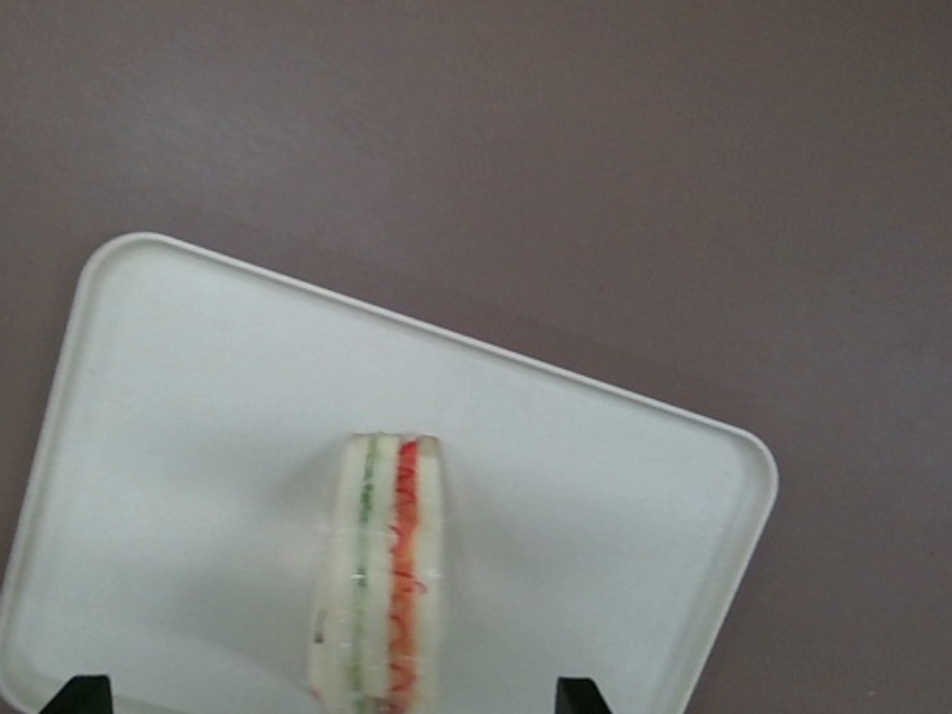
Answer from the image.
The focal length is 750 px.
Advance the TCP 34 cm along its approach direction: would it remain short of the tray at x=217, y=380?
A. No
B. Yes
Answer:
A. No
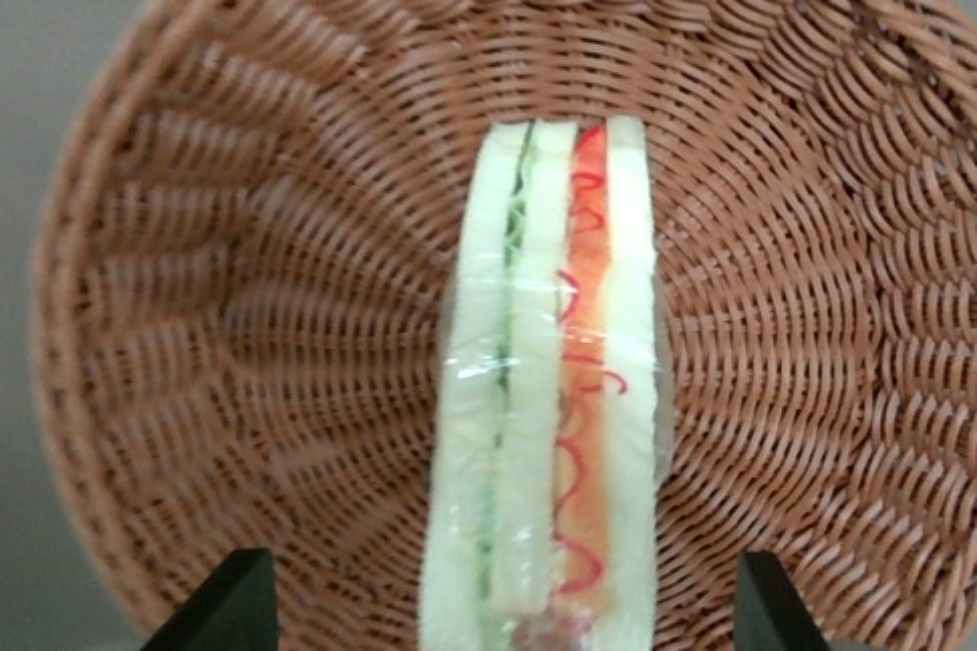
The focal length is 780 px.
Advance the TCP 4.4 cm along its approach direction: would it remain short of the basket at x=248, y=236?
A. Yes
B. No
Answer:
A. Yes
